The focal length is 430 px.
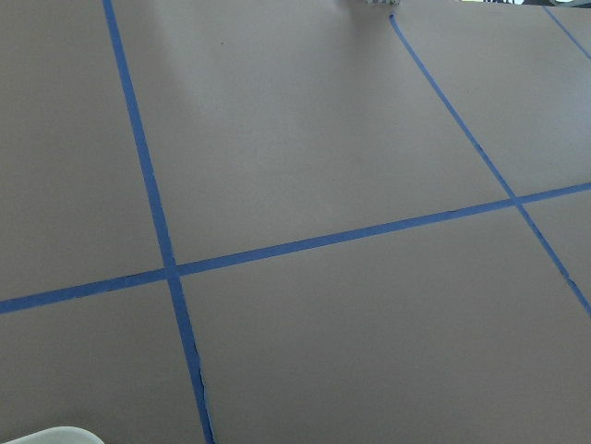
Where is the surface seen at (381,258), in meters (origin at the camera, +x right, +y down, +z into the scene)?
(0.082, 0.033, 0.412)

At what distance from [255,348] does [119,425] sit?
0.106m

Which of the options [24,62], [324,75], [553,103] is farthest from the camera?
[553,103]

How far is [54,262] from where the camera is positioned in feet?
1.080

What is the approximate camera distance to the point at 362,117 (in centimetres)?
51.3

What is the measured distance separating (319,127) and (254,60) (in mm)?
120

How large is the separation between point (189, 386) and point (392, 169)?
0.308 metres

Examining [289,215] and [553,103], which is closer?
[289,215]

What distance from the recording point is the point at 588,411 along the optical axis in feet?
1.257

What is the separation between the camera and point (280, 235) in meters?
0.396

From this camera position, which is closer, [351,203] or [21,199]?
[21,199]

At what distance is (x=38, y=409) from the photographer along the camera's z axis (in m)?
0.277

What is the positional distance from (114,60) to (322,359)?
37.1 centimetres

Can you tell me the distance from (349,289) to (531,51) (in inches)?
23.47

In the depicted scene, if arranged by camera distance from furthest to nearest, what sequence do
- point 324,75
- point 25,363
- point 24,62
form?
1. point 324,75
2. point 24,62
3. point 25,363

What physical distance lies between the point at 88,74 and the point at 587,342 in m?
0.569

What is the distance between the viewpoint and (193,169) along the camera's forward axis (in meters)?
0.409

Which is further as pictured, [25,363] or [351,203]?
[351,203]

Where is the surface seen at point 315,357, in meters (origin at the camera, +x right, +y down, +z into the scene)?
(0.015, 0.106, 0.344)

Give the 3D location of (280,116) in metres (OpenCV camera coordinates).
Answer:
(-0.018, -0.121, 0.479)

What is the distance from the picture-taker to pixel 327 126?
490mm

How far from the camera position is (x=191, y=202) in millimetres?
390

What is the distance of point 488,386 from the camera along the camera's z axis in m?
0.371
